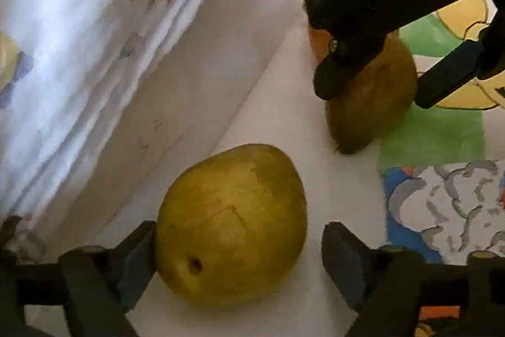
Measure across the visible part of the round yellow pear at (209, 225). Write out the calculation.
True size ≈ 5.0 cm
Endpoints: (156, 225), (306, 225)
Size in pixels = 306 - 156 = 150 px
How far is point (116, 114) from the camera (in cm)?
11.2
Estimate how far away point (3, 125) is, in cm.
8.5
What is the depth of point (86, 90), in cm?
10.1
